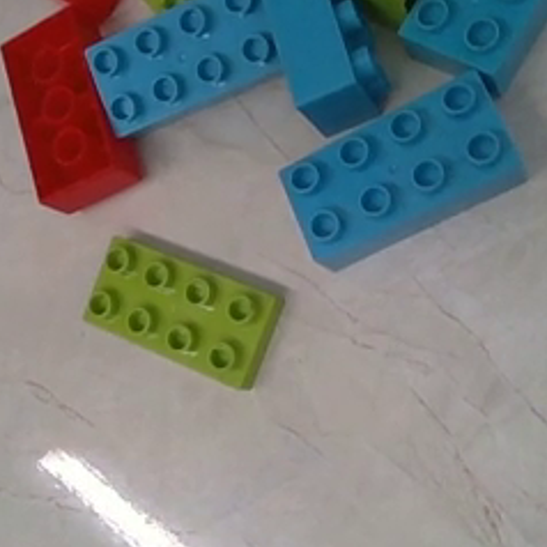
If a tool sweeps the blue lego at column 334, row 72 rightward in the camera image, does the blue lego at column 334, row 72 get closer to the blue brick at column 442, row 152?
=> Yes.
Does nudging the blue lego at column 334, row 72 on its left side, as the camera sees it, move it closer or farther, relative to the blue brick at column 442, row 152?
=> Closer.
